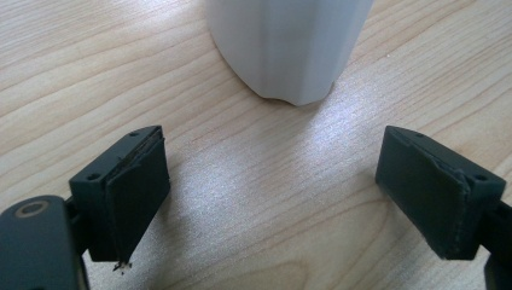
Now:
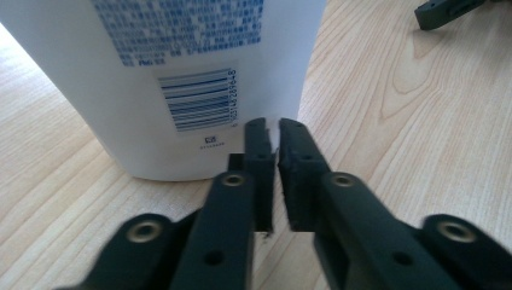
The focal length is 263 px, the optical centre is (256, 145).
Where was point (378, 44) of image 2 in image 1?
out of view
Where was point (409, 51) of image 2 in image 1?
out of view
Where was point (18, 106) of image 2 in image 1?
out of view
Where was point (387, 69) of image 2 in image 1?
out of view
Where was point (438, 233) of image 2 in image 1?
on the gripper
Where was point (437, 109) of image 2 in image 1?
out of view
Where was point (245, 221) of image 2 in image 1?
on the gripper
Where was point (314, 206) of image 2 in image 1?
on the gripper
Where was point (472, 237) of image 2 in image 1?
on the gripper
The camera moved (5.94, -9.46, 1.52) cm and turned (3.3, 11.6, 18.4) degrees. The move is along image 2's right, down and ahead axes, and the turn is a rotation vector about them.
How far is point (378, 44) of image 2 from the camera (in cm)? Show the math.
In image 1: out of view, so can't triangulate
Depth by eye: about 20.3 cm
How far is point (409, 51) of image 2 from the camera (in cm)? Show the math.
In image 1: out of view, so can't triangulate
Depth by eye: about 20.1 cm
